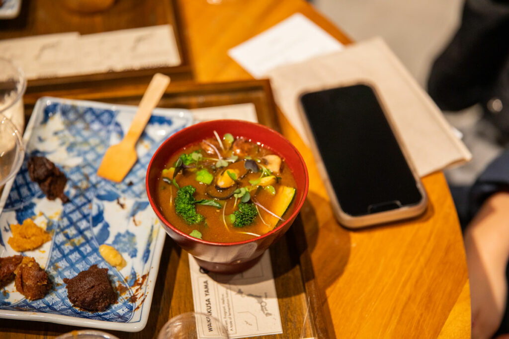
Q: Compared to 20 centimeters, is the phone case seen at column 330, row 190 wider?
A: Nope
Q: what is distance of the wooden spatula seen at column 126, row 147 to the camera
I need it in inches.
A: Around 17.5 inches
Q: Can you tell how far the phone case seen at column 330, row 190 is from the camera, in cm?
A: Around 43.7 centimeters
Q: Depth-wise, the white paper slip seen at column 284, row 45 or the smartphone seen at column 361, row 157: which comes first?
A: The smartphone
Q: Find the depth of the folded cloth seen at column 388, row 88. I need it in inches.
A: Around 20.3 inches
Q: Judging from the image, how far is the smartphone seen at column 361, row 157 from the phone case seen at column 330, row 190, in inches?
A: Around 1.6 inches
